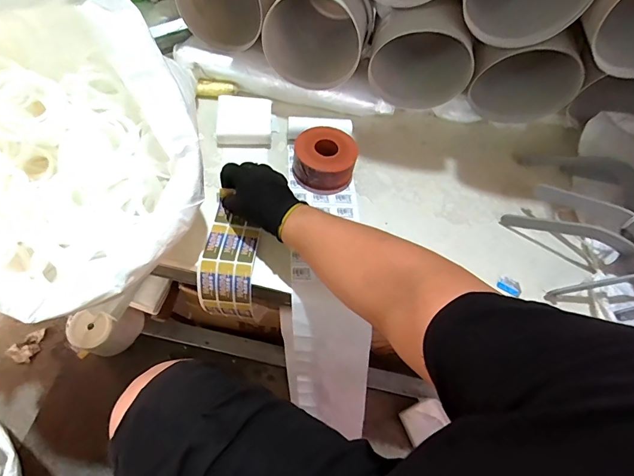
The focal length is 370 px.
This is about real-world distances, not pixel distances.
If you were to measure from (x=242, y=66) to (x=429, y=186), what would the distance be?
0.40 meters

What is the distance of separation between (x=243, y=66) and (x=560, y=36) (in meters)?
0.51

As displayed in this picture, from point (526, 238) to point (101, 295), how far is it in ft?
1.97

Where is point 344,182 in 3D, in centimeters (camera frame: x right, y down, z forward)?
(4.3, -9.0, 60.7)

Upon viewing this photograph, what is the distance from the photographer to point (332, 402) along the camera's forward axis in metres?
0.60

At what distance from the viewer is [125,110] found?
49.3cm

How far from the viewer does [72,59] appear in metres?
0.46

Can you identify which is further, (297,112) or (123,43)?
(297,112)

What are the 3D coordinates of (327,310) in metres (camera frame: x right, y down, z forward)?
(0.013, 0.100, 0.518)

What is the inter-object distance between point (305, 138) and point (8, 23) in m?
0.40

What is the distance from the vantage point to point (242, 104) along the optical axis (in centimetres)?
64.7

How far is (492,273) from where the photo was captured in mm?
569

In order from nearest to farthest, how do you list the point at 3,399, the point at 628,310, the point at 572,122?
the point at 628,310, the point at 572,122, the point at 3,399

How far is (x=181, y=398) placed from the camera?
37.5cm

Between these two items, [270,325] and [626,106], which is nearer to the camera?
[626,106]

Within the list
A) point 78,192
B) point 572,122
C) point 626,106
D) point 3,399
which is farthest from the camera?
point 3,399

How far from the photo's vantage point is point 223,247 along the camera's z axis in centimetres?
50.9

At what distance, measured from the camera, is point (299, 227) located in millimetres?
434

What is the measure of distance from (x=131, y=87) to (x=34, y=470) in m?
0.76

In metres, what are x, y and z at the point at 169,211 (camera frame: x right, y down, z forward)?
(-0.182, -0.032, 0.444)

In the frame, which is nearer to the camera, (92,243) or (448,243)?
(92,243)

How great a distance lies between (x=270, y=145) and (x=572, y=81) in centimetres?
49.6

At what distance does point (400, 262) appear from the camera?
373 mm
